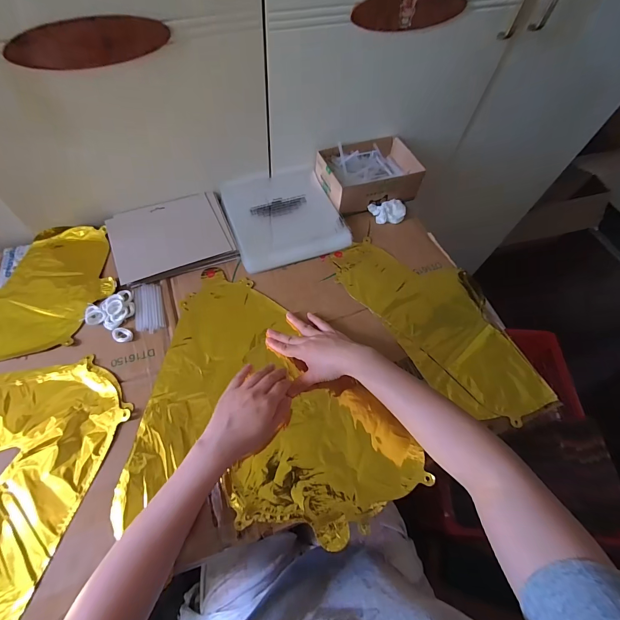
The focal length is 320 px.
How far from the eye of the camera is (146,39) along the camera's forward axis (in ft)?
1.40

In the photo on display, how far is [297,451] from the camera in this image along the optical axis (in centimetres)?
43.3

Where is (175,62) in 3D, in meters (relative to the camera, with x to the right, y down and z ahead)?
(-0.238, -0.433, 0.563)

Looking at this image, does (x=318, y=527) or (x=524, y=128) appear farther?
(x=524, y=128)

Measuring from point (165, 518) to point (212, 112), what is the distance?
675 mm

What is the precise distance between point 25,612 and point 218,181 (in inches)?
27.84

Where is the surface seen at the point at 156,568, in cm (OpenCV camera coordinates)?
(-15.2, 25.5, 30.3)

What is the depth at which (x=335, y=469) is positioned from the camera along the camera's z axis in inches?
16.92

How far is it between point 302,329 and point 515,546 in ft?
1.12

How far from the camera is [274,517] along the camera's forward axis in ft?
1.29

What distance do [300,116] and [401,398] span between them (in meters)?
0.58

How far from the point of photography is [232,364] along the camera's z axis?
485 millimetres

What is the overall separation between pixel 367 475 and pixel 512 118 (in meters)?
1.25

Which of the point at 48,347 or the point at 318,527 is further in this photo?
the point at 48,347

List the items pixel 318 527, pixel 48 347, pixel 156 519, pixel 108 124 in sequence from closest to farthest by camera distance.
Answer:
pixel 156 519 < pixel 318 527 < pixel 48 347 < pixel 108 124

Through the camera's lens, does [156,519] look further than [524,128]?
No

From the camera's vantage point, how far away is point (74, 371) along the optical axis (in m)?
0.45

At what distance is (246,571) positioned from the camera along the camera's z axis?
1.544 feet

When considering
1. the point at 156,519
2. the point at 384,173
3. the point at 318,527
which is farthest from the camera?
the point at 384,173

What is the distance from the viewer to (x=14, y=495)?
370 mm

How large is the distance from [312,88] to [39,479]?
2.578ft

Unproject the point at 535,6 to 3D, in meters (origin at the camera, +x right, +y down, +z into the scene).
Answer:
(0.387, -0.522, 0.588)

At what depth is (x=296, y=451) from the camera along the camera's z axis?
0.43m
